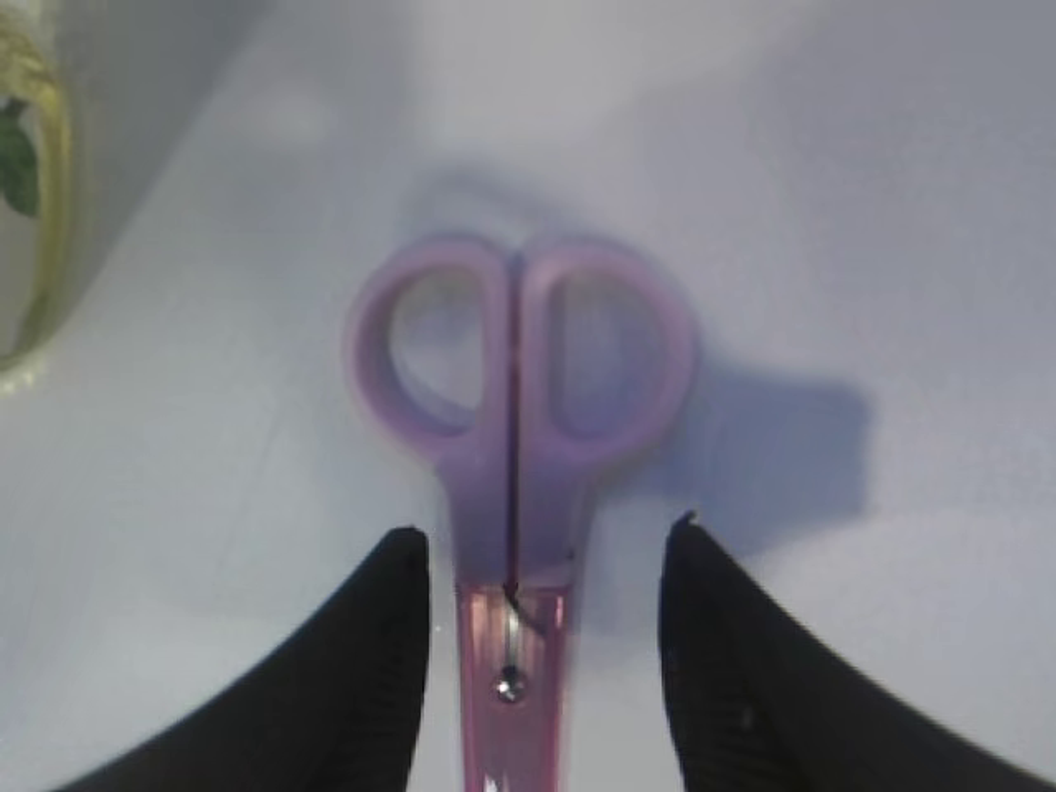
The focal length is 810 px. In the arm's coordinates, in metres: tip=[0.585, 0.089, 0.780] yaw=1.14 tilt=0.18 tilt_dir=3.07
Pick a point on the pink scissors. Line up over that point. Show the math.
Pink scissors: at (517, 421)
Spot straight below the gripper: (547, 551)
Error right in the picture ≈ -0.005 m
Error up in the picture ≈ 0.021 m
Picture right, in the arm's axes = (cos(yaw), sin(yaw)) = (cos(1.14), sin(1.14)) = (0.418, 0.909)
Picture up, in the arm's axes = (-sin(yaw), cos(yaw)) = (-0.909, 0.418)
Move = error right × picture right + error up × picture up = -0.005 × (0.418, 0.909) + 0.021 × (-0.909, 0.418) = (-0.021, 0.004) m
New position = tip + move = (0.585, 0.089) + (-0.021, 0.004) = (0.564, 0.093) m
Length of the move = √((-0.021)² + 0.004²) = 0.021 m
Lined up to begin with (within 0.02 m)? 0.021 ≥ 0.02, so no
